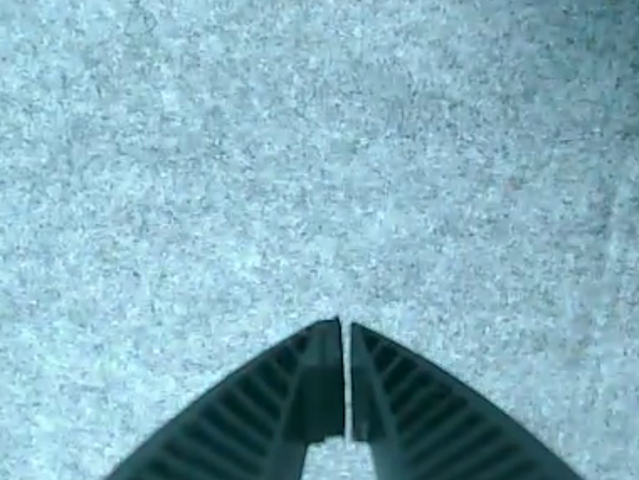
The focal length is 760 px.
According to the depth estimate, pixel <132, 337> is 0.26 metres from the camera.
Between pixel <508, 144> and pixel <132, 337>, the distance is 0.14 metres.
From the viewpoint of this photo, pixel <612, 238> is 0.22 metres away.
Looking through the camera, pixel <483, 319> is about 0.24 metres away.
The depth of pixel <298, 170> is 0.24 metres.
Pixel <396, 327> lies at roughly 0.24 metres from the camera.
